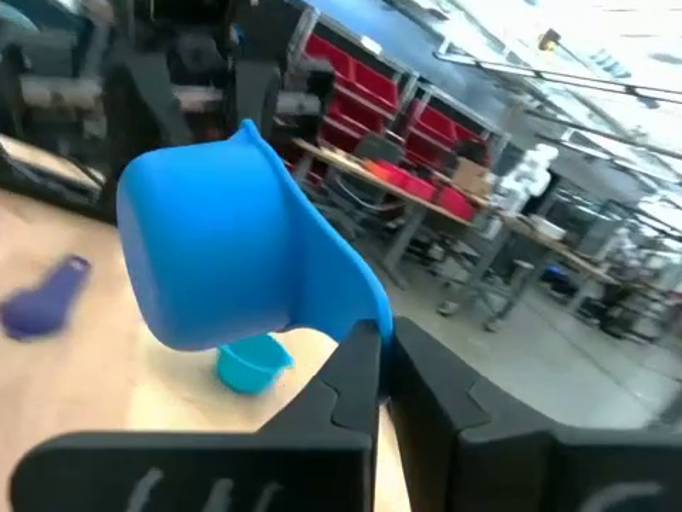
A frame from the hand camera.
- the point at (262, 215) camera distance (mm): 127
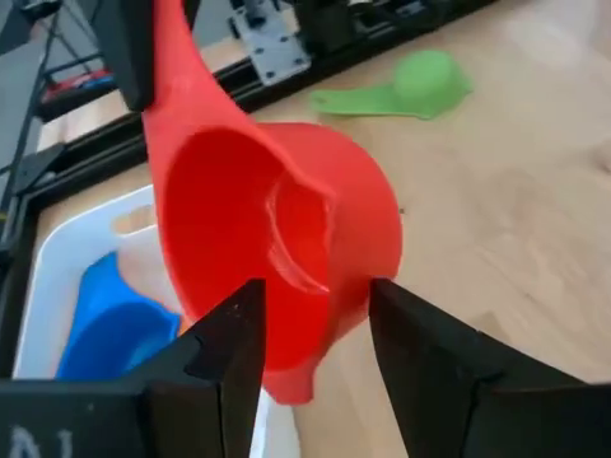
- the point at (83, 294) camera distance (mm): 263
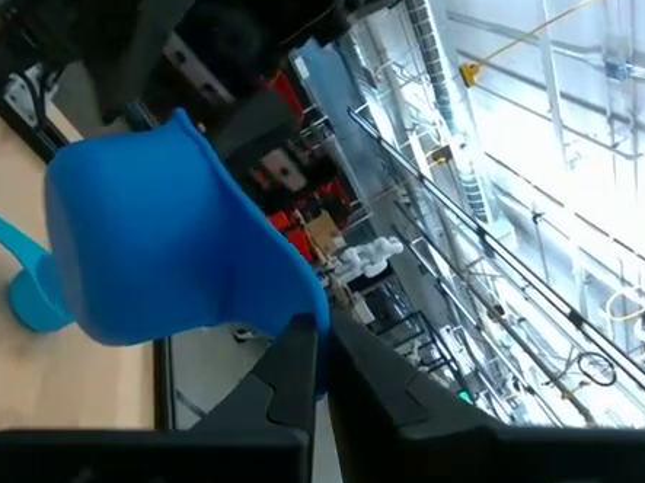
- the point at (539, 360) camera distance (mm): 4945
